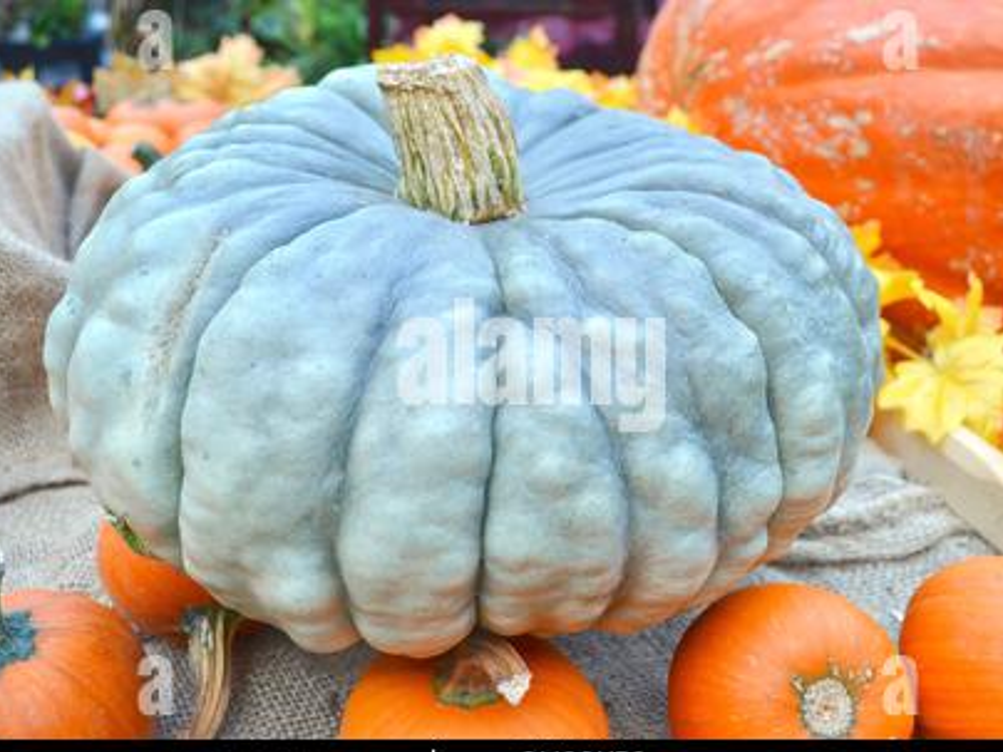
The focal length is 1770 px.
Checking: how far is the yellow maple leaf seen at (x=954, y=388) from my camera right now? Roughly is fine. 998 mm
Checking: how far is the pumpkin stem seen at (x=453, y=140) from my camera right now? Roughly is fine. 720 mm
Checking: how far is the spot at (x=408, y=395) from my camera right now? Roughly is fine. 638 mm
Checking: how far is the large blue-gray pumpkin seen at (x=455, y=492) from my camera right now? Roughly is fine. 634 mm
